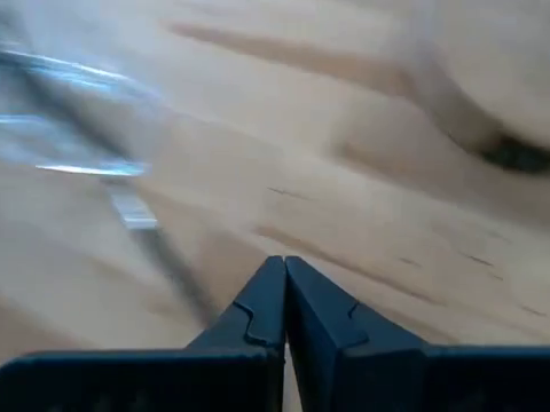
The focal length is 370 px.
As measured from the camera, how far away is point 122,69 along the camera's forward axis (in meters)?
0.209

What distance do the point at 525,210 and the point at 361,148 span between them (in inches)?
2.95

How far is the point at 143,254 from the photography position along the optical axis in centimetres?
18.8

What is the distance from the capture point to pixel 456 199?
0.172 meters

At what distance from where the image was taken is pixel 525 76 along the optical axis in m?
0.143

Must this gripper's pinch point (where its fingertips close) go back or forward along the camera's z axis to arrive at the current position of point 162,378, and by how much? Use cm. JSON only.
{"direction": "back", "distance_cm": 7.5}

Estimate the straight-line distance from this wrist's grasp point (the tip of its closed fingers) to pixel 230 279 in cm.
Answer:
7.6

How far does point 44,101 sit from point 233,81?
115mm

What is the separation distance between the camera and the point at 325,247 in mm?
176

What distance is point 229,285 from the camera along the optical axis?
0.587ft

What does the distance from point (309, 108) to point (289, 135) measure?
0.69 inches

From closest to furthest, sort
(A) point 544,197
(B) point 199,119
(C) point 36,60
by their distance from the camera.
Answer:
(A) point 544,197, (B) point 199,119, (C) point 36,60

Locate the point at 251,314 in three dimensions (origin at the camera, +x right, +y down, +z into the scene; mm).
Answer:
(-4, 20, 69)

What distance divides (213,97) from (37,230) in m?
0.122

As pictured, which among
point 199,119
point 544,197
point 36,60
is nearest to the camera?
point 544,197

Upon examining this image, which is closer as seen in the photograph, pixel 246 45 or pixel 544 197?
pixel 544 197

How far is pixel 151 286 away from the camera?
0.604ft

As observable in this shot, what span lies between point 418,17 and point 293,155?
9.3 cm

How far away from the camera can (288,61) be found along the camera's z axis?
196 millimetres

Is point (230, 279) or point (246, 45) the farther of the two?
point (246, 45)

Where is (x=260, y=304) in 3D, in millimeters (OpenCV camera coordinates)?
(-3, 19, 73)

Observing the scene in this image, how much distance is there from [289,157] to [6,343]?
0.589ft

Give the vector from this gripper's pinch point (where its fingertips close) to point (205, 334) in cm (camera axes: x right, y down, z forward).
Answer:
(-1.6, 0.3, -4.7)

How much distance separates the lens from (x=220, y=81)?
199 mm

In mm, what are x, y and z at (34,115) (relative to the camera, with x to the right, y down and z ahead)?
(-142, -54, 211)

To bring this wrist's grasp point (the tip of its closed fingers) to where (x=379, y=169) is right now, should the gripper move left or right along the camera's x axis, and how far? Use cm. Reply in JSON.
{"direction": "right", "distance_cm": 4.5}

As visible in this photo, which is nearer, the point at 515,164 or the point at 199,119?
the point at 515,164
